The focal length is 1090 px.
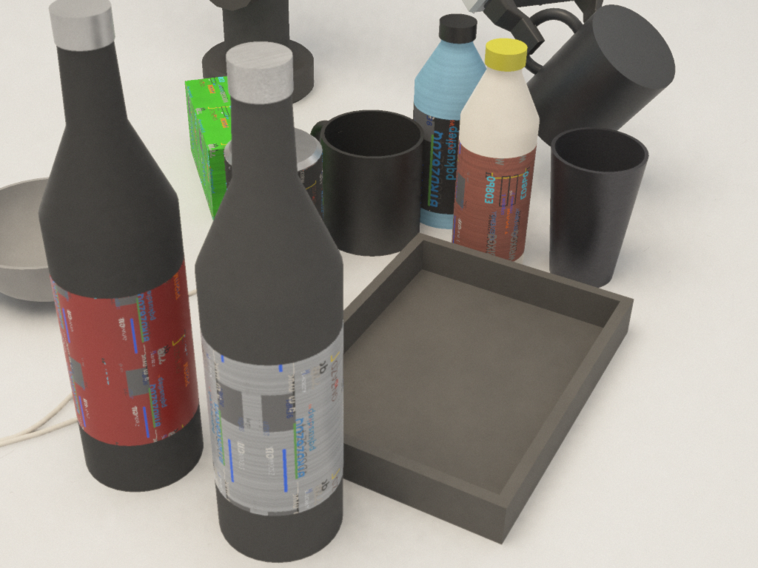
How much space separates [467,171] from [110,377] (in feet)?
1.083

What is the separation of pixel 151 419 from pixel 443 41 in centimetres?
39.4

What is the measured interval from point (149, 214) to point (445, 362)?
0.925 feet

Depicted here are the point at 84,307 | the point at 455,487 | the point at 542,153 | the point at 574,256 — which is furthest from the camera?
the point at 542,153

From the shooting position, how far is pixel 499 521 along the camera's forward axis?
2.104 ft

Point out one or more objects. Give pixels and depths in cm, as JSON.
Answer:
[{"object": "bottle", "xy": [118, 271], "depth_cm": 58.3}, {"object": "mug", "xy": [369, 186], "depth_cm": 85.9}]

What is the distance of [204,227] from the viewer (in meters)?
0.929

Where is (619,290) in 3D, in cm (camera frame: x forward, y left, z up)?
(86.6, -19.2, -0.5)

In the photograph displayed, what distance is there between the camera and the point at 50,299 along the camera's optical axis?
0.816m

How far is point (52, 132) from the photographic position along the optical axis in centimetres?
106.3

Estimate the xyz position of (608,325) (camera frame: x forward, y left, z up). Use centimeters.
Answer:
(77.7, -16.4, -2.9)

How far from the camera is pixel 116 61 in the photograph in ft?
1.810

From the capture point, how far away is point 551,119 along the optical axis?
2.992 feet

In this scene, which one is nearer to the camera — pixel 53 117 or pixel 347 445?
pixel 347 445

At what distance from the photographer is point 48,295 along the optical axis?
0.805 metres

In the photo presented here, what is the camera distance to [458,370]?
2.550 feet

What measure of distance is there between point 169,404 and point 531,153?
0.339 meters

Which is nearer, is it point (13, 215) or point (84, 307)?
point (84, 307)
